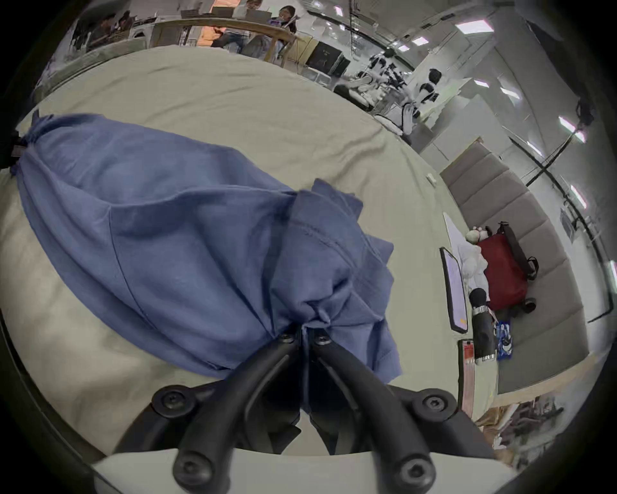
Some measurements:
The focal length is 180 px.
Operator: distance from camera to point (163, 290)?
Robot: 87 millimeters
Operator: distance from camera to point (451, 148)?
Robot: 1974 millimeters
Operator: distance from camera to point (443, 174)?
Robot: 814 millimeters
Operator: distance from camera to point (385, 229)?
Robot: 223 millimeters
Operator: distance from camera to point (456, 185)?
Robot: 708 millimeters
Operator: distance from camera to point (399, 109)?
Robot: 2387 millimeters
